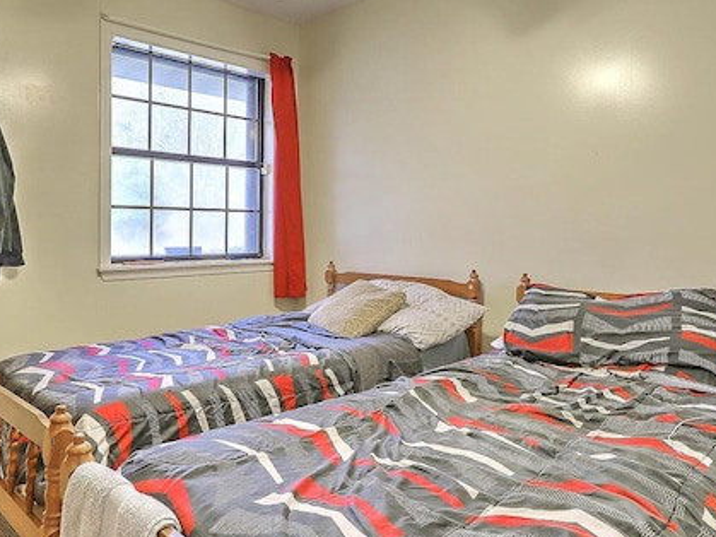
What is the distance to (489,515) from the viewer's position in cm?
119

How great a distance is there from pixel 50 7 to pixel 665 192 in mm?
3116

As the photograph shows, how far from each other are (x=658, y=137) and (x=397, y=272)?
5.16ft

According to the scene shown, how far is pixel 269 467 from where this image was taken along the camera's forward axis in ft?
4.53

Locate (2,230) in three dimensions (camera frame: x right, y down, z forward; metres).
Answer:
(-1.70, -0.18, 2.72)

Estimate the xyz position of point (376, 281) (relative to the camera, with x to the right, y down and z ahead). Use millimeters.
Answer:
(104, 71, 3410)

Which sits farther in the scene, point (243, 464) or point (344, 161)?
point (344, 161)

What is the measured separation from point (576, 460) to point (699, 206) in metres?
1.54

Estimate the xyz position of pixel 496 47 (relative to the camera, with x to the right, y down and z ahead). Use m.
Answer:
(0.72, -1.15, 3.06)

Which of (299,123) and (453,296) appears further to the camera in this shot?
(299,123)

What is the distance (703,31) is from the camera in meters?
2.44

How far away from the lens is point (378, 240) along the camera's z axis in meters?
3.68

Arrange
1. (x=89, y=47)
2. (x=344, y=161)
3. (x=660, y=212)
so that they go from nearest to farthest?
(x=660, y=212)
(x=89, y=47)
(x=344, y=161)

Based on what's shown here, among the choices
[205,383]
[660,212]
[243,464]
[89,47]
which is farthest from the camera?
[89,47]

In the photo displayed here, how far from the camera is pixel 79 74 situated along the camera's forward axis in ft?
10.1

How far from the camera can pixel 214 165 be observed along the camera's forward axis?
3.79 meters

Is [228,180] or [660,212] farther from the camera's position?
[228,180]

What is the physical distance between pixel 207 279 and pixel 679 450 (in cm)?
283

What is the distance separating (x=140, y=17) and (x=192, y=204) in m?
1.13

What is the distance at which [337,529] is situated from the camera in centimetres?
111

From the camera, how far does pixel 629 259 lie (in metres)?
2.70

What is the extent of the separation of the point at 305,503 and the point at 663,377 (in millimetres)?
1461

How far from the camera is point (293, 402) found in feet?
7.32
